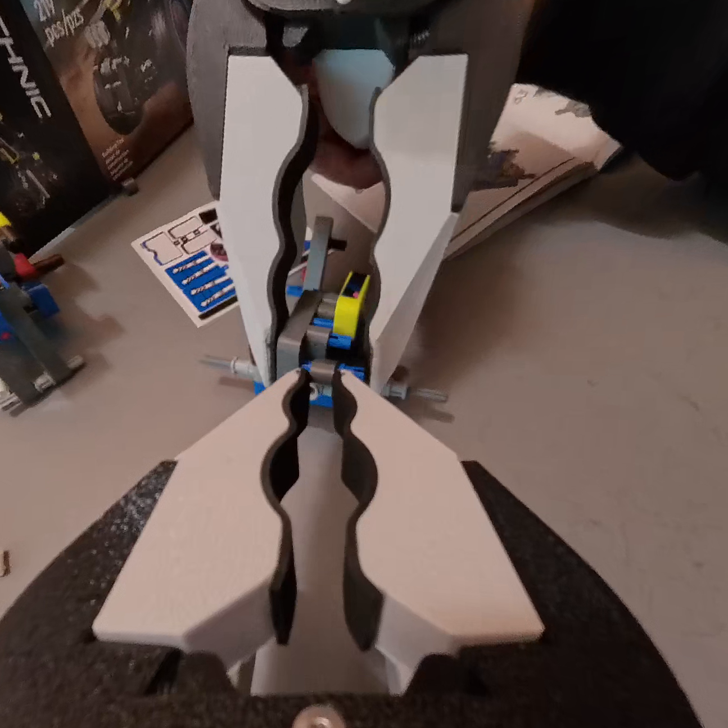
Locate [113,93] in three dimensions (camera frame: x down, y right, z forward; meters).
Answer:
(-0.145, -0.140, 0.260)

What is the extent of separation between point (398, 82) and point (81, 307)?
0.182 meters

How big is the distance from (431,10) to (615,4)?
108 millimetres

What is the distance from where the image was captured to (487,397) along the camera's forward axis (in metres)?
0.200

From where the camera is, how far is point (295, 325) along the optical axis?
0.523ft

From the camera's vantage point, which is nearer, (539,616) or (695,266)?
(539,616)

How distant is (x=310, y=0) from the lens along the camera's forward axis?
141mm

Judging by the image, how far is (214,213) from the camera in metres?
0.270

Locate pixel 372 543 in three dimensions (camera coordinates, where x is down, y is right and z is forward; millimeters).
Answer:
(32, 1, 75)

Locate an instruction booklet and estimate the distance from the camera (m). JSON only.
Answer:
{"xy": [525, 164], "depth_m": 0.280}

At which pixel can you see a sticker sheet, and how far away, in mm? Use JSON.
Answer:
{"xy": [186, 263], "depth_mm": 246}

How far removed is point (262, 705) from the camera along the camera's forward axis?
4.6 centimetres

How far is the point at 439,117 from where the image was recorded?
143 millimetres

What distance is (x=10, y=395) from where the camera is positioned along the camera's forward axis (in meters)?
0.182

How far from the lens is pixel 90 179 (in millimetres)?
260

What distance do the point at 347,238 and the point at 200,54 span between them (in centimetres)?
12.3

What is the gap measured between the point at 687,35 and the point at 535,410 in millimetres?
152

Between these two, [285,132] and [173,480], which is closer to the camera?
[173,480]
